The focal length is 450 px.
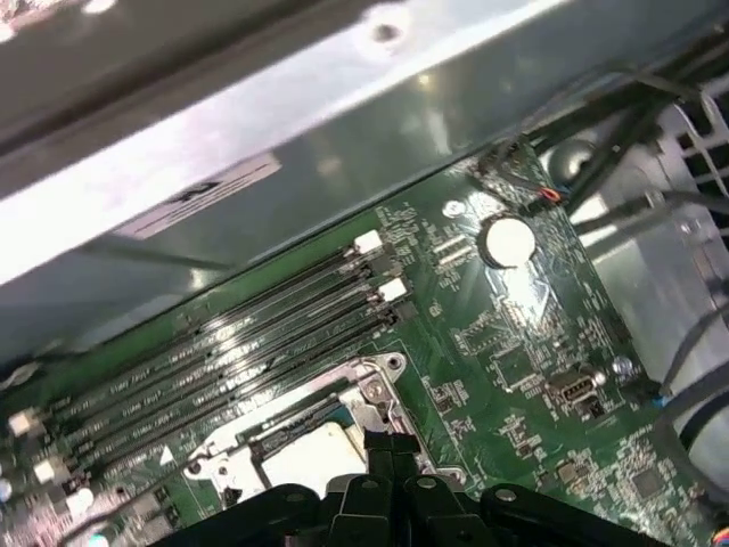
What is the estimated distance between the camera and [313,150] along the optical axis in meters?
0.087

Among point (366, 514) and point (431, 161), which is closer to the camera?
point (366, 514)

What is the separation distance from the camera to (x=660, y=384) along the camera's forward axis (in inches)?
7.14

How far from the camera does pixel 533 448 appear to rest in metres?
0.195

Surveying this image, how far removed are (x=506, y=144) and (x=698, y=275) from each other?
0.126 metres

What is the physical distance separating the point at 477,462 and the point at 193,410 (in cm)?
12.3

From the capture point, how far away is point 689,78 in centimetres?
18.5

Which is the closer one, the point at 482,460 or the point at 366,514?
the point at 366,514

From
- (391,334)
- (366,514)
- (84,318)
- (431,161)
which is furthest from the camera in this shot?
(391,334)

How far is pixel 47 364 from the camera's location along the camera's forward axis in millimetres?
178

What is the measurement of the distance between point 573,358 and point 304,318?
11.8 centimetres

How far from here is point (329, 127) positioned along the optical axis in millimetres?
78

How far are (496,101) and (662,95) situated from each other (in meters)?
0.122

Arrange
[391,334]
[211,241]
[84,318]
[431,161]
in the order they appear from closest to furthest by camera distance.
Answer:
1. [211,241]
2. [84,318]
3. [431,161]
4. [391,334]

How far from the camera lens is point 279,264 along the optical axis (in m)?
0.188

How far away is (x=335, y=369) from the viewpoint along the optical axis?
0.189 metres

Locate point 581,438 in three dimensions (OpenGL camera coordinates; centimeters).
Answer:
(9.6, -6.9, -19.6)

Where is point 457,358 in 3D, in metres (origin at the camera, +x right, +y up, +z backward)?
(0.041, -0.033, -0.193)

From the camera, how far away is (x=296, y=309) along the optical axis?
188 millimetres

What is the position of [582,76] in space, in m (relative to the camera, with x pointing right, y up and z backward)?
(0.074, 0.069, -0.151)

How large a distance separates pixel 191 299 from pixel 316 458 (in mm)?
83

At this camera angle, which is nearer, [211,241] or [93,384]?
[211,241]

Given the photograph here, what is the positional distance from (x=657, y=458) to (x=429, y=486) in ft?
0.470
